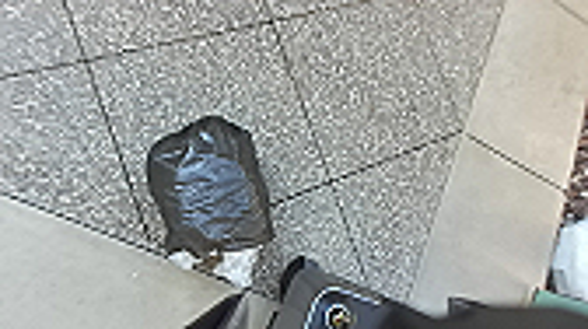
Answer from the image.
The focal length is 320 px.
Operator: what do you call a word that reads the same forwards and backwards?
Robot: it's called a palindrome, like 'level'.
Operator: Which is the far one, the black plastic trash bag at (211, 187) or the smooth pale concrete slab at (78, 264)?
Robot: smooth pale concrete slab
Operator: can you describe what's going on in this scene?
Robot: a crumpled, shiny black plastic bag lies on speckled grey paving, with some whitish scraps at one end. smooth pale slabs border the paving, and part of a dark gripper shows at the bottom. there's also something white and a bit of green at the right edge.
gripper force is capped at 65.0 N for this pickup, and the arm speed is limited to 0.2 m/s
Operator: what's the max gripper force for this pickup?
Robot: the gripper force is capped at 65.0 N.
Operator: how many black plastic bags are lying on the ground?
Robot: just one
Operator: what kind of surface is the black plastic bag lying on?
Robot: speckled grey paving
